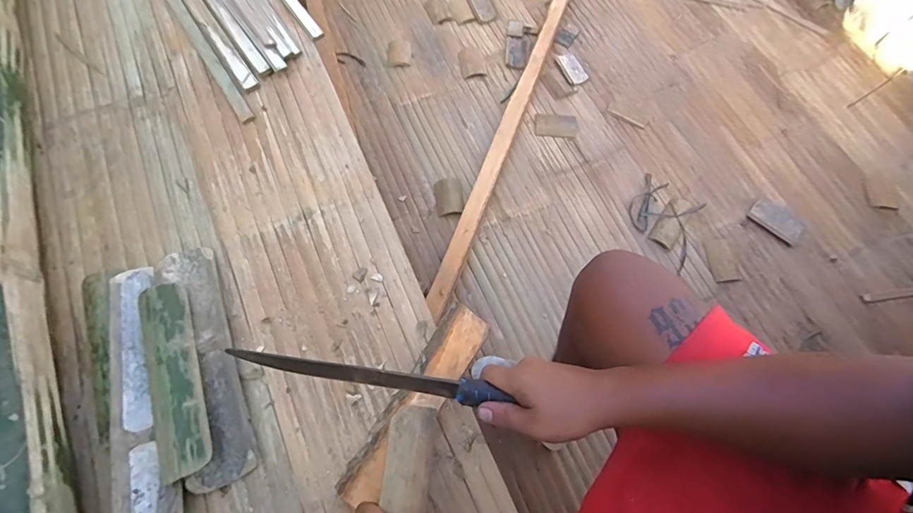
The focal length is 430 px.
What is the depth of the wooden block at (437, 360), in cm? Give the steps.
Opposite edges: (473, 313), (347, 503)
True span ≈ 26.3 cm
Span in pixels = sqrt((473 - 347)^2 + (503 - 313)^2) = 228 px
Distance from the camera = focal length * true span / span in pixels = 430 * 26.3 / 228 = 49.6 cm
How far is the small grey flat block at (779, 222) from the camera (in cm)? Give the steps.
Opposite edges: (753, 204), (801, 236)
True span ≈ 15.1 cm
Span in pixels = sqrt((801 - 753)^2 + (236 - 204)^2) = 58 px
Distance from the camera = focal length * true span / span in pixels = 430 * 15.1 / 58 = 111.9 cm
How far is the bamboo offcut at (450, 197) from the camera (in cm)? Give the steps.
Opposite edges: (448, 177), (448, 215)
True span ≈ 10.2 cm
Span in pixels = 215 - 177 = 38 px
Distance from the camera = focal length * true span / span in pixels = 430 * 10.2 / 38 = 115.4 cm
